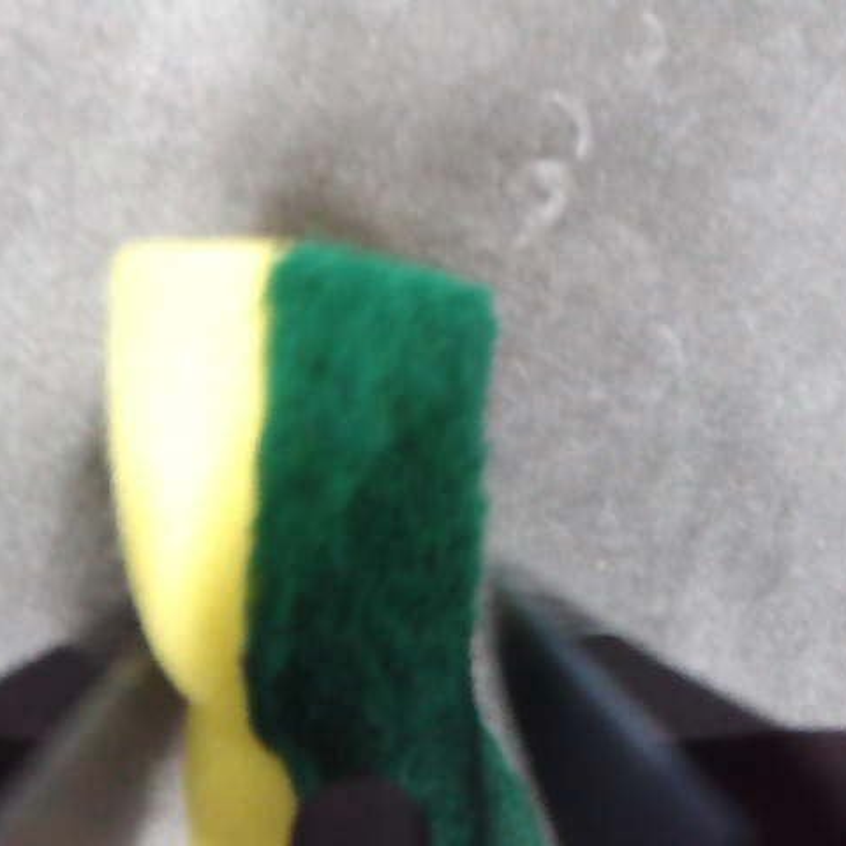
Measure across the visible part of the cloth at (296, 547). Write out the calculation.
Physical size ≈ 4.8 cm
Opposite edges: (126, 565), (484, 528)
Size in the image = sqrt((484 - 126)^2 + (565 - 528)^2) = 360 px
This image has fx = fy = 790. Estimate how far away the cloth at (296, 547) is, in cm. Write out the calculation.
Distance = focal length * physical size / size in the image = 790 * 4.8 / 360 = 10.5 cm
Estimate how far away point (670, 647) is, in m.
0.15
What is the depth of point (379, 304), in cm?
10.0
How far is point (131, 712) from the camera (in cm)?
9.8
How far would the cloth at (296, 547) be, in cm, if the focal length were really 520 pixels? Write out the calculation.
Distance = focal length * physical size / size in the image = 520 * 4.8 / 360 = 6.9 cm
